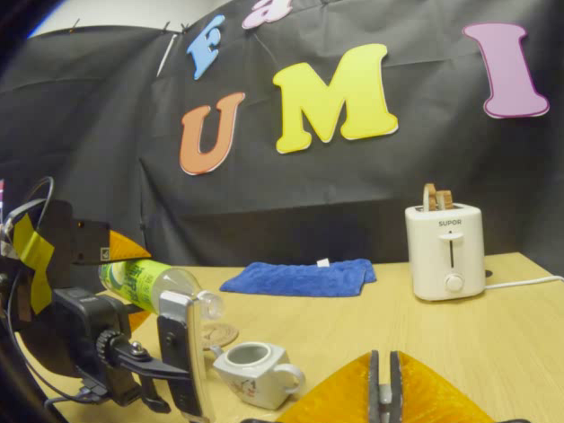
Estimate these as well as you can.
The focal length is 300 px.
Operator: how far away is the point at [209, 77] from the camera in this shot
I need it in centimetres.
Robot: 104 centimetres.
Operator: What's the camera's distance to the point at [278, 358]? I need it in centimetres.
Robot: 22 centimetres.
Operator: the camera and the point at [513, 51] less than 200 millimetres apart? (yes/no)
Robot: No.
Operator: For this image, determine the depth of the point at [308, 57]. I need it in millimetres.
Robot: 768 millimetres.
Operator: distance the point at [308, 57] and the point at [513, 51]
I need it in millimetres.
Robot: 578 millimetres.
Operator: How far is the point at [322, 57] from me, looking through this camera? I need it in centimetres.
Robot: 74 centimetres.
